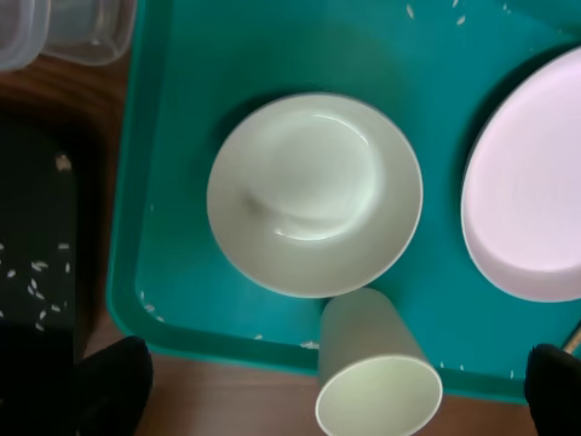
Input: right shift needed to reach the bowl at pixel (314, 193)? (yes/no)
Output: no
Input: fingertips to the bowl at pixel (314, 193), forward component along the gripper's pointing direction only? Tell me briefly.
Output: 17.2 centimetres ahead.
